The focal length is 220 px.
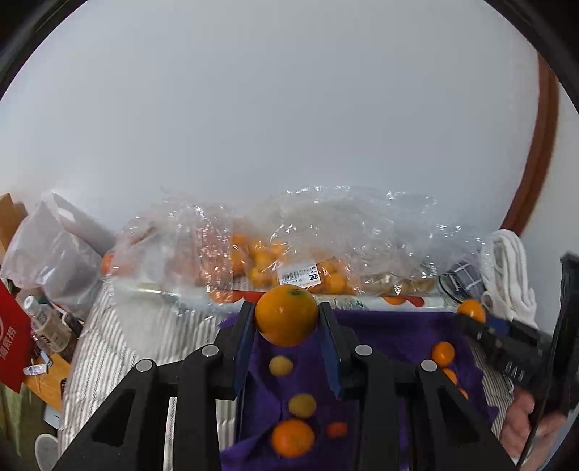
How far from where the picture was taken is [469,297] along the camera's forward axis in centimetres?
30.4

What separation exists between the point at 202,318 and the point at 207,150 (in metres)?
0.242

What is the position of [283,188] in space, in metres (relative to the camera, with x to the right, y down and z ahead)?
(-0.005, -0.097, 0.335)

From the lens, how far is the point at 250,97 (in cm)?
25.4

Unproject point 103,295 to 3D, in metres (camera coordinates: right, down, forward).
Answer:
(-0.286, 0.070, 0.256)

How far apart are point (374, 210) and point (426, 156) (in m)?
0.161

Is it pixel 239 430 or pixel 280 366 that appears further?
pixel 280 366

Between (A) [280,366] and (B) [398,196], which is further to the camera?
(B) [398,196]

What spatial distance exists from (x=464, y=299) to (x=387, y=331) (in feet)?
0.677

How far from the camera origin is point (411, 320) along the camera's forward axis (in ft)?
0.906

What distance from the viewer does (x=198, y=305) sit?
25.6 centimetres

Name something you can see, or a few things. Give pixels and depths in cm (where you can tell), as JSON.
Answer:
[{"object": "striped bedding", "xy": [108, 347], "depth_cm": 20.2}, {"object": "purple towel", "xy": [391, 333], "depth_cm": 27.7}, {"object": "white bag", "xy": [54, 261]}]

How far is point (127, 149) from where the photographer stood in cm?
27.4

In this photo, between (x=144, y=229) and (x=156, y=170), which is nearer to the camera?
(x=144, y=229)

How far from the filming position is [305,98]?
0.259 m

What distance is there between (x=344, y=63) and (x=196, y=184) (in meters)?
0.296

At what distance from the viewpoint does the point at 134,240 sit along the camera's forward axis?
0.805ft

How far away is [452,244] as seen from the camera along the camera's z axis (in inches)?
11.79
